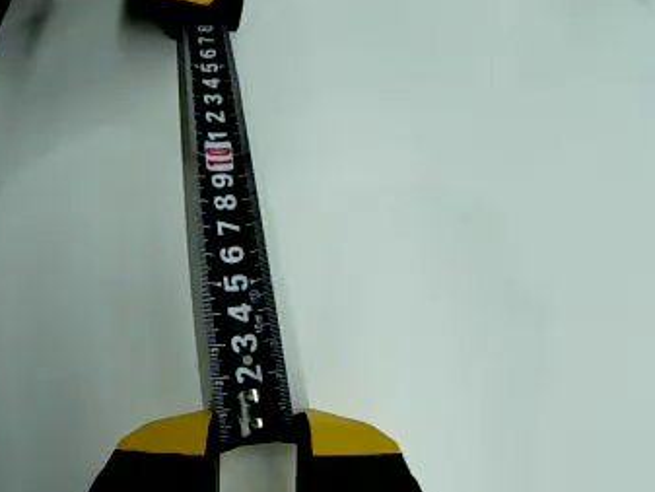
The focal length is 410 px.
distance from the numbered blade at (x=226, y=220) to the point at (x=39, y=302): 79 mm
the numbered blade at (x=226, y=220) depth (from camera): 134 mm
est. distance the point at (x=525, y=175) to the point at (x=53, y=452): 225 mm
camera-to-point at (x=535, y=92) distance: 196 mm
